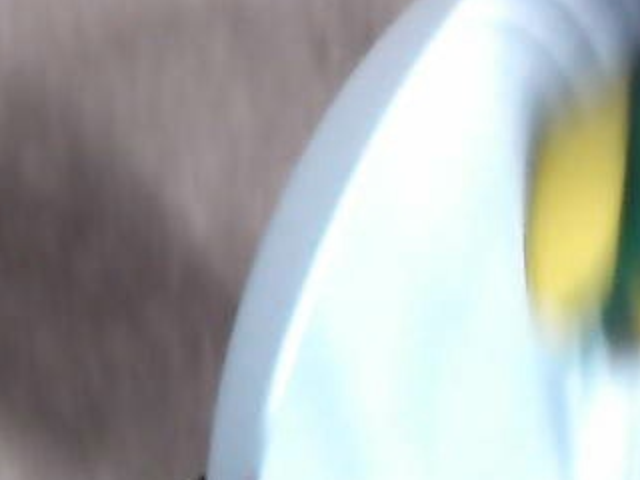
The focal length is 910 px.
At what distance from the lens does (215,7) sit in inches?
12.92

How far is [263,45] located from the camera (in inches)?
13.15

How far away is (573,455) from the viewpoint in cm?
20.5

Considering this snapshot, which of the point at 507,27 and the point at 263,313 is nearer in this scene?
the point at 263,313

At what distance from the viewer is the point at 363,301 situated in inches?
6.00

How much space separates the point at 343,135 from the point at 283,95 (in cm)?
20.8

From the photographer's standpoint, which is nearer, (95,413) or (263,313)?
(263,313)

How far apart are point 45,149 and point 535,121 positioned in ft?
0.518

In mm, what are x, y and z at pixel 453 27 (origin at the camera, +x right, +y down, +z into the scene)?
(20, -33, 149)

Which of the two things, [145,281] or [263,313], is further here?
[145,281]

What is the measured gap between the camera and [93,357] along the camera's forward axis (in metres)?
0.267

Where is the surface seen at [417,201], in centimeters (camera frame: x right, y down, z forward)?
(1.7, -0.7, 16.1)

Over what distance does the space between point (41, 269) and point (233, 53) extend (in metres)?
0.108

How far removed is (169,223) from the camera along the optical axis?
293 mm

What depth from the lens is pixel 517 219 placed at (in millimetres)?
184

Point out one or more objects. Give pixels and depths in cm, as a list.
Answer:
- cloth [605, 211]: 20.1 cm

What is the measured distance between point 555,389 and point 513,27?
77 mm

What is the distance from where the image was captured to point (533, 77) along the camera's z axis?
0.178 metres
